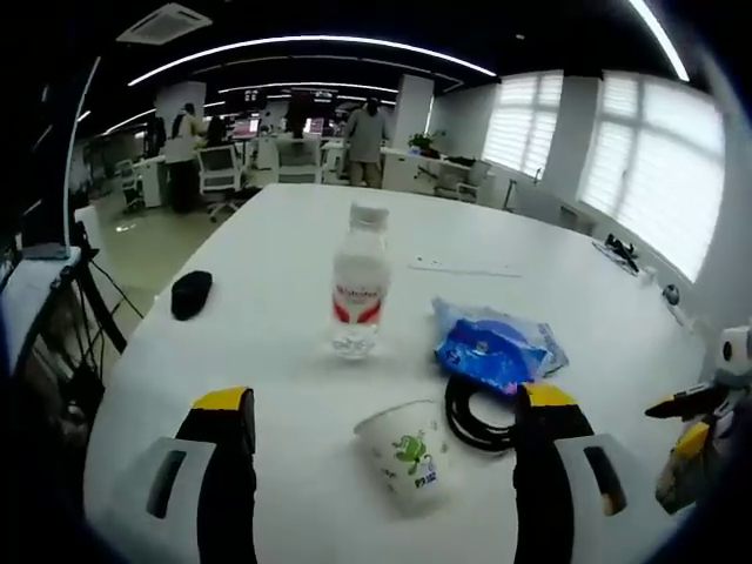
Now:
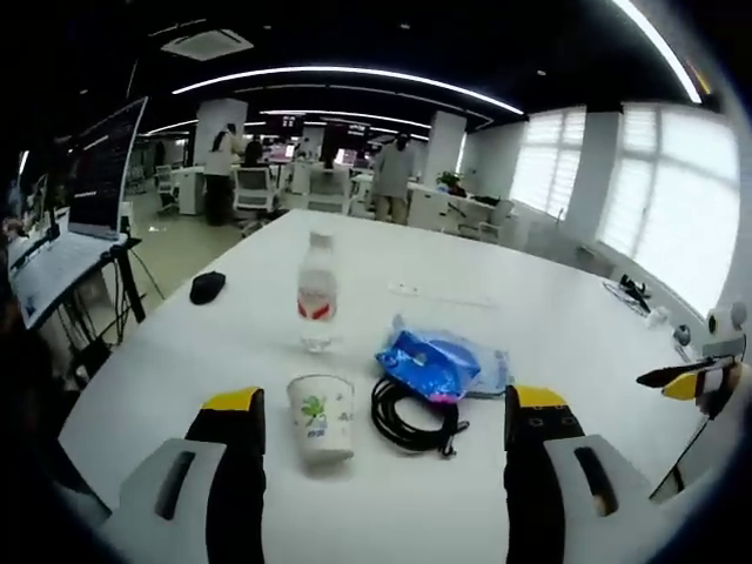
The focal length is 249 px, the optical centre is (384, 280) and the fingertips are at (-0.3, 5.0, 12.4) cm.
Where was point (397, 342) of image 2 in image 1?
[452, 332]
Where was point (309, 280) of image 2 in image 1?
[351, 274]
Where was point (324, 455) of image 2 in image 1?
[435, 496]
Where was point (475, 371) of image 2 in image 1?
[542, 353]
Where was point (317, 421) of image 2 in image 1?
[423, 464]
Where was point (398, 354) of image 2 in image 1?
[459, 346]
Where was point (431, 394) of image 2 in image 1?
[505, 386]
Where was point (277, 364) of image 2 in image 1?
[314, 386]
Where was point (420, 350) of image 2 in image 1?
[479, 339]
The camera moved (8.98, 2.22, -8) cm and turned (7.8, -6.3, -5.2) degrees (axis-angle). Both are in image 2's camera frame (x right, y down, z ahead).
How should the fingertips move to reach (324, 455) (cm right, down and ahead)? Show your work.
Match in image 1: (435, 496)
Lens distortion: too large to triangulate
Estimated depth ≈ 18.2 cm
Right of the camera ≈ -5.5 cm
Down from the camera ≈ 16.1 cm
Offset = (right, down, depth) - fingertips = (-5.5, 16.1, 18.2) - (-0.3, 5.0, 12.4) = (-5.2, 11.1, 5.8) cm
If I closed now, would that point be between the fingertips? no
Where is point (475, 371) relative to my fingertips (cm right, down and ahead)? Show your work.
Match in image 1: (542, 353)
Lens distortion: too large to triangulate
Estimated depth ≈ 29.4 cm
Right of the camera ≈ 11.9 cm
Down from the camera ≈ 12.0 cm
Offset = (right, down, depth) - fingertips = (11.9, 12.0, 29.4) - (-0.3, 5.0, 12.4) = (12.2, 7.0, 17.0) cm
If I closed now, would that point be between the fingertips? no
